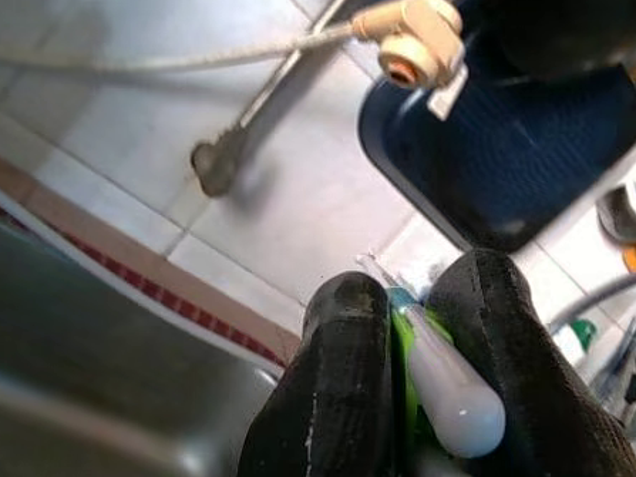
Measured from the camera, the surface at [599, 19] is 43.8 centimetres away.
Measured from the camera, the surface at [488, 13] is 44.9 centimetres away.
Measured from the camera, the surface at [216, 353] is 54.5 centimetres away.
